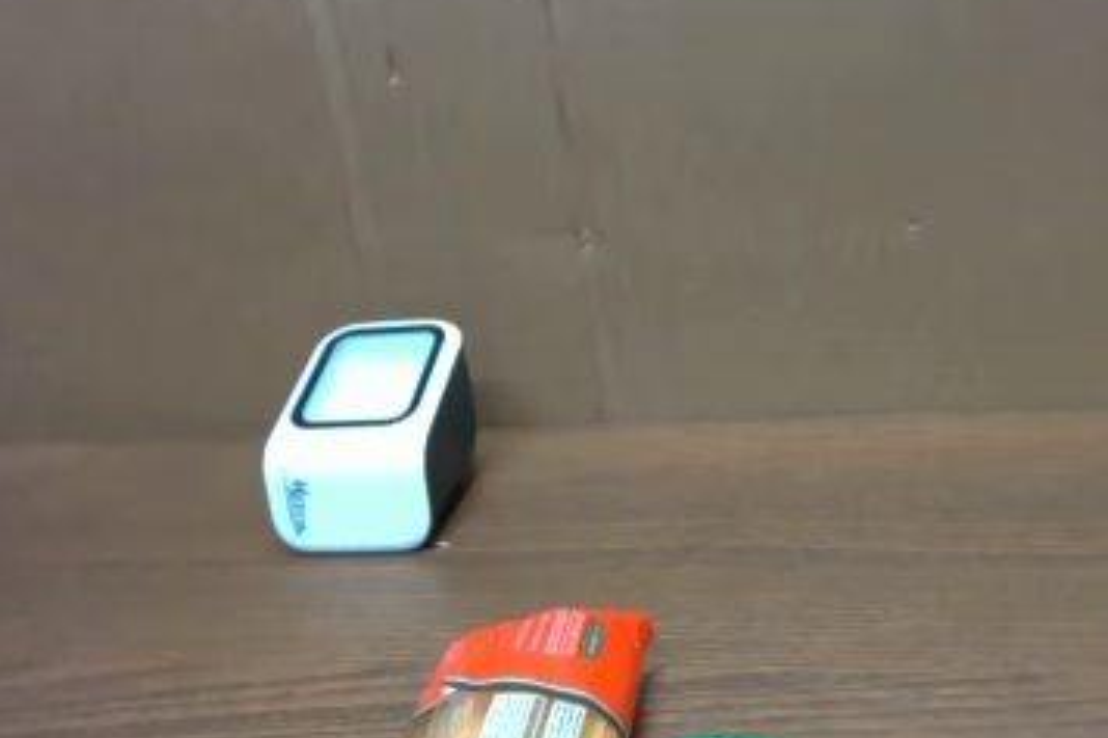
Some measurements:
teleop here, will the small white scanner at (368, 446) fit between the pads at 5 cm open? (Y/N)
N
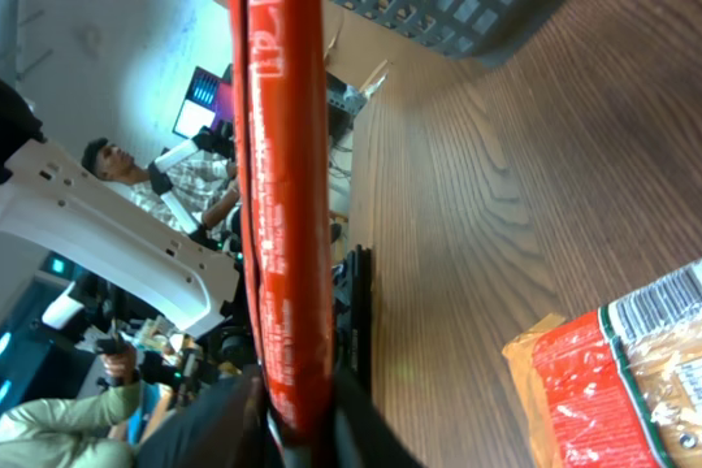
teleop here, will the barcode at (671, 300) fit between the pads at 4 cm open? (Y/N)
Y
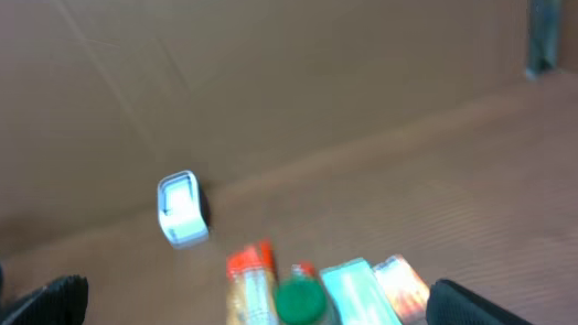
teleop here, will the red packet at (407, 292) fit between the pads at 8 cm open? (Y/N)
Y
